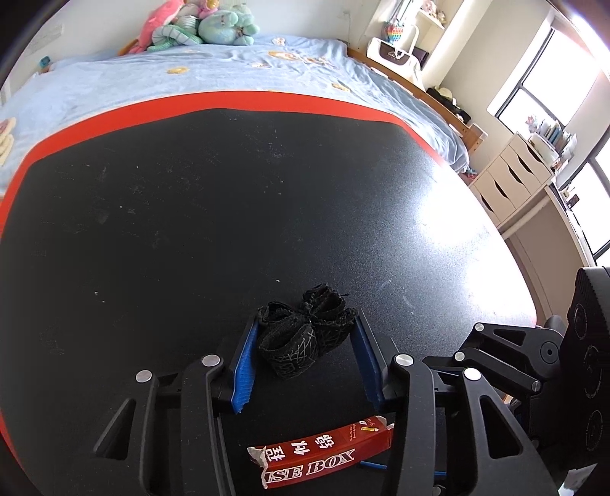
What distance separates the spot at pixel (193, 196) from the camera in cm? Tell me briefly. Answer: Roughly 16.8 centimeters from the viewpoint.
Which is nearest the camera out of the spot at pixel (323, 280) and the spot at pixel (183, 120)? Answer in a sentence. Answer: That's the spot at pixel (323, 280).
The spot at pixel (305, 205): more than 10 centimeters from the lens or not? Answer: Yep.
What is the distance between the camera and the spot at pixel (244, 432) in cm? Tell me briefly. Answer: Around 10.1 centimeters.
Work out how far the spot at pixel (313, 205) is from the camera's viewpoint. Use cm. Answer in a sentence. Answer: I'd estimate 20.0 centimeters.
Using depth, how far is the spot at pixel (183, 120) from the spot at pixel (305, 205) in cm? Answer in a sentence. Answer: It's about 18.8 centimeters.
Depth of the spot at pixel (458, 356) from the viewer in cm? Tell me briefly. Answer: 11.1 centimeters, roughly.
